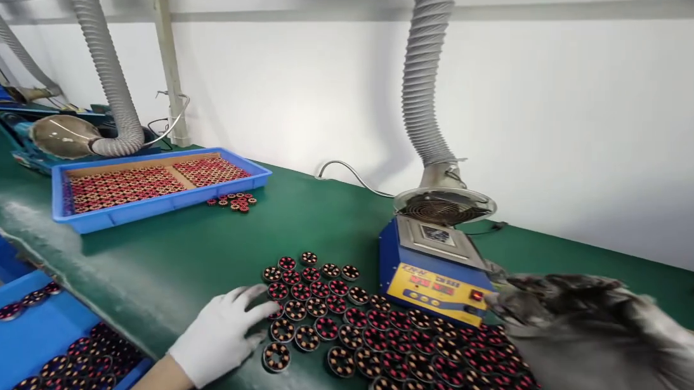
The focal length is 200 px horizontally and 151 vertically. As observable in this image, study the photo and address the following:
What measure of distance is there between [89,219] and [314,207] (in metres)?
0.593

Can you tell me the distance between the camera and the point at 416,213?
0.590m

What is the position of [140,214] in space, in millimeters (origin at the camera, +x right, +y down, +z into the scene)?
(-485, 67, 357)

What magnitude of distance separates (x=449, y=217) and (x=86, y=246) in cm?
82.5

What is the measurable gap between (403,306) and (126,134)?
0.887 m

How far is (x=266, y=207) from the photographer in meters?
0.589

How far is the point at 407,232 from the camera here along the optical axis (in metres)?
0.510

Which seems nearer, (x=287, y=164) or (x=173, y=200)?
(x=173, y=200)

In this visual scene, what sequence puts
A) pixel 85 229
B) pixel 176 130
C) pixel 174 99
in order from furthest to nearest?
pixel 176 130 > pixel 174 99 > pixel 85 229

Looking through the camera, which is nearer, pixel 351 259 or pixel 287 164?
pixel 351 259

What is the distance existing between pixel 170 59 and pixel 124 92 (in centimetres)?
30.8

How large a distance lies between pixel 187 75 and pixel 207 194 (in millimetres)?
824

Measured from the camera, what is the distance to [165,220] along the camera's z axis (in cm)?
40.3

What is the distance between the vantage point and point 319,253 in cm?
48.9

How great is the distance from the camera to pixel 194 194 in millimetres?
458

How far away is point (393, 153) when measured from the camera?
83.4 centimetres

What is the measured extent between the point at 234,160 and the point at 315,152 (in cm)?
34.6

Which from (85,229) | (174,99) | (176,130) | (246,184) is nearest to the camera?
(85,229)

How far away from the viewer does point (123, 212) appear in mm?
321

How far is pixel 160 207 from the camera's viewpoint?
0.393 metres

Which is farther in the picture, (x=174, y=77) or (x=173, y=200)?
(x=174, y=77)

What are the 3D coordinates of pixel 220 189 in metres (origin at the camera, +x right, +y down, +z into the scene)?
(-0.364, -0.019, 0.522)

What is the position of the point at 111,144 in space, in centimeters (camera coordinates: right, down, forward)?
(-63.9, -19.2, 37.4)
